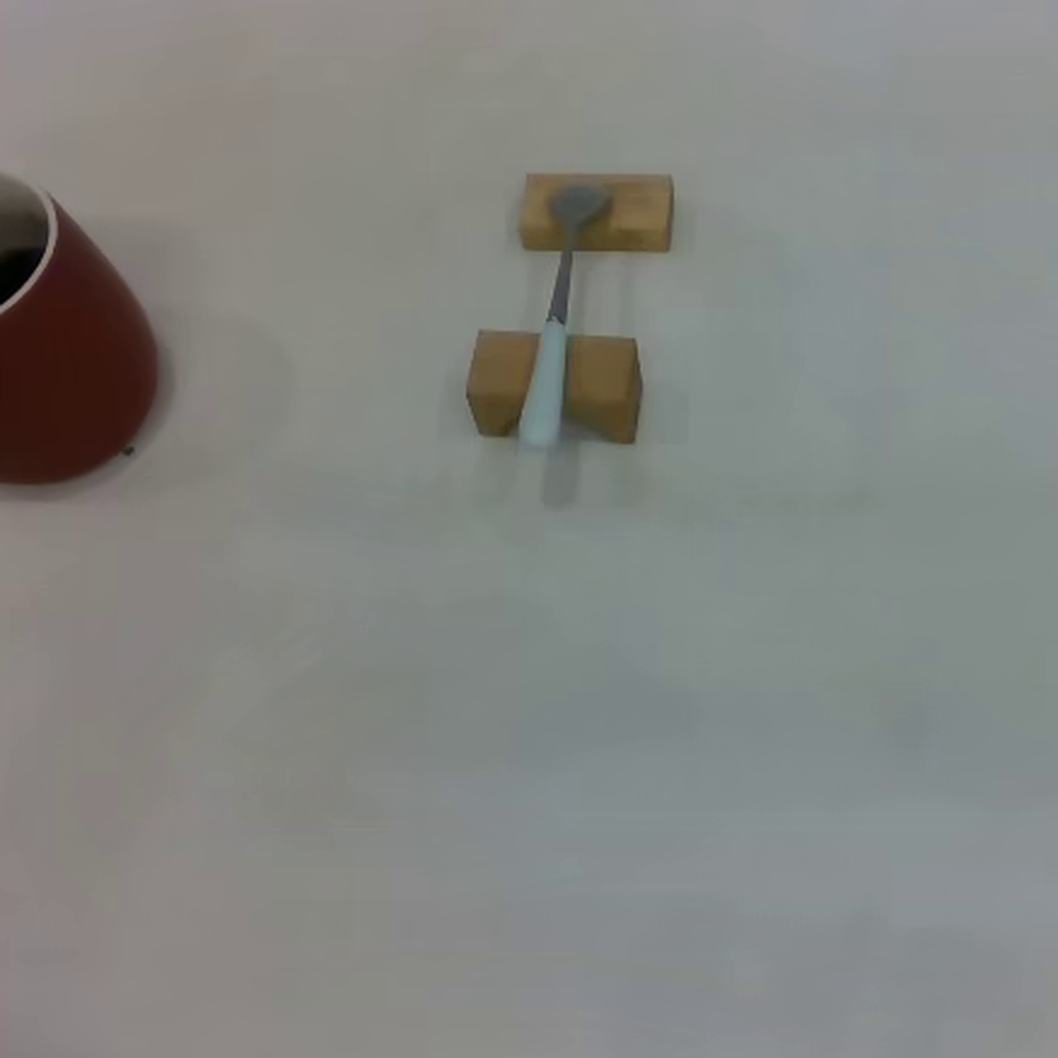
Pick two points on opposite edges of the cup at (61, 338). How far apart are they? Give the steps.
True size ≈ 10.4 cm
Opposite edges: (61, 208), (61, 481)
Size in the image = 481 - 208 = 273 px
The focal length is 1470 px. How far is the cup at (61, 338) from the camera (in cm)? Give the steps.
Depth = focal length * true size / size in the image = 1470 * 10.4 / 273 = 56.0 cm
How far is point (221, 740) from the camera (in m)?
0.517
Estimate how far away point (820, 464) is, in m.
0.565
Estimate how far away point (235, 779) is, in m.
0.509
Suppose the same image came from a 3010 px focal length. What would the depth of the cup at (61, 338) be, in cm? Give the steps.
Depth = focal length * true size / size in the image = 3010 * 10.4 / 273 = 114.7 cm
